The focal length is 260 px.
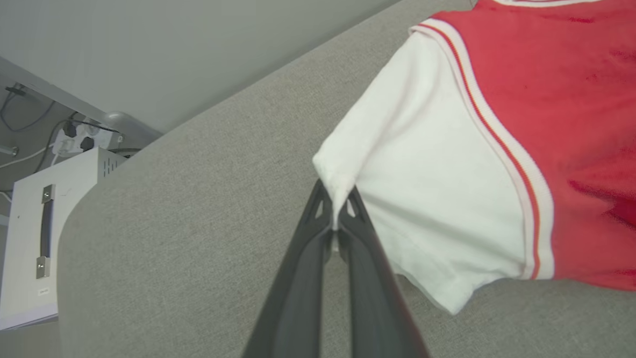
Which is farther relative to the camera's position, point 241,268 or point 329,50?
point 329,50

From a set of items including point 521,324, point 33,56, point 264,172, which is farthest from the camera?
point 33,56

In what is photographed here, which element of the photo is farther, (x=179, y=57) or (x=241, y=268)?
(x=179, y=57)

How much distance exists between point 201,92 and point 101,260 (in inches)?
14.57

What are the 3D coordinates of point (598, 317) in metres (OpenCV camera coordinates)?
(0.198, 0.099, 0.173)

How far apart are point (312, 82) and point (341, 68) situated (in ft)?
0.11

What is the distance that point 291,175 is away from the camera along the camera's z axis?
0.25 meters

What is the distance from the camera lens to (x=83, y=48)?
36.8 cm

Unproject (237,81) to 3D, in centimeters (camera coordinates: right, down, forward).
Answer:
(-17.0, -20.5, 54.2)

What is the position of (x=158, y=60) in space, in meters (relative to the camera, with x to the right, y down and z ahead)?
(-0.271, -0.202, 0.434)

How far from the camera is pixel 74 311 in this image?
0.27 meters

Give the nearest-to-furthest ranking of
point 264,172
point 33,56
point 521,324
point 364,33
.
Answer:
1. point 521,324
2. point 264,172
3. point 364,33
4. point 33,56

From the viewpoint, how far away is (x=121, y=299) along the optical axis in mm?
257

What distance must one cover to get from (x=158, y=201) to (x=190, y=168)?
0.153ft

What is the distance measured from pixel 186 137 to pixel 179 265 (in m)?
0.14

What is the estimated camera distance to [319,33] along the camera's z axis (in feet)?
1.67

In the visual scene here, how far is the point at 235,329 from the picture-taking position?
0.22m

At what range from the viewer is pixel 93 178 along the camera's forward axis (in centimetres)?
56.7

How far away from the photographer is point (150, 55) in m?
0.42

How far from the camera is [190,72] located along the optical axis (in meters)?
0.48

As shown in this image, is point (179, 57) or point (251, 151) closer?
point (251, 151)

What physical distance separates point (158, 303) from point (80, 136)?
2.809 feet

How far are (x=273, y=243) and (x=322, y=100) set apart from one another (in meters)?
0.15
